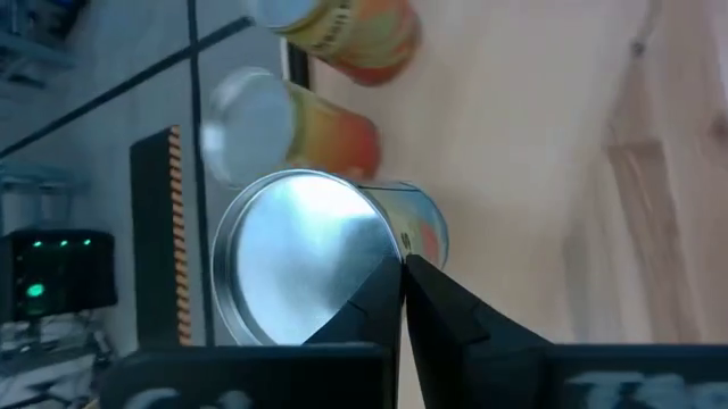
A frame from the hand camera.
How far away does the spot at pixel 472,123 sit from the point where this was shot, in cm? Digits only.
23.7

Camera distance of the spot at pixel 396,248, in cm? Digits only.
10.6

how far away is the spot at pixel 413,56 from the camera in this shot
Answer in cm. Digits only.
25.5

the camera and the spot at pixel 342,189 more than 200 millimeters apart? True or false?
False.

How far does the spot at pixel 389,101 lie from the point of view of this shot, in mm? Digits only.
268

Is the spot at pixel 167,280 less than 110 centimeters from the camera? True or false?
False.

